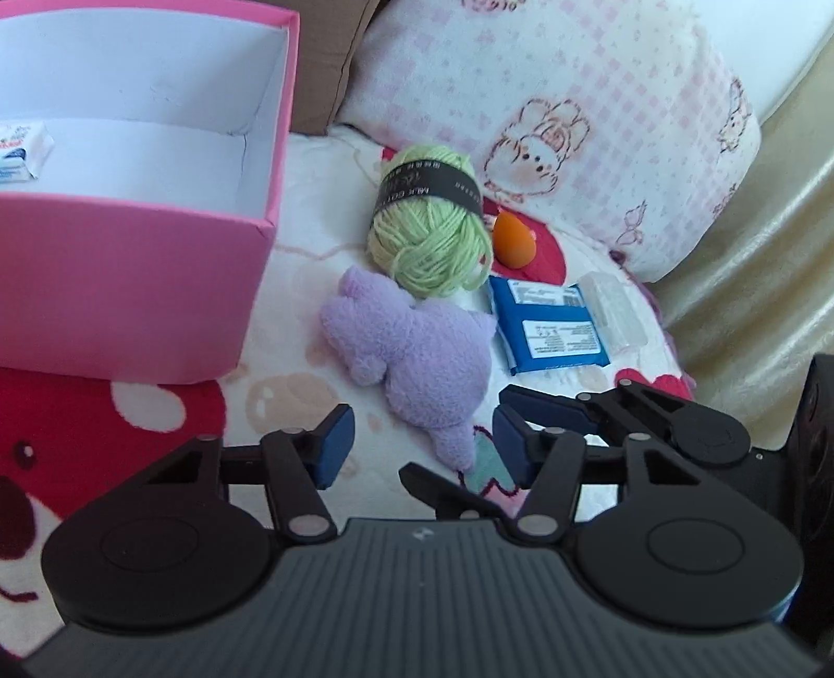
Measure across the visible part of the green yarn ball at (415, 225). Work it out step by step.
True size ~ 7.5 cm
Edges: (367, 236), (481, 210)
Size in the image = sqrt((481 - 367)**2 + (236 - 210)**2) = 117 px
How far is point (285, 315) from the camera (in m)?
0.203
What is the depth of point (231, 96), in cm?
21.8
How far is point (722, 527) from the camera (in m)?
0.046
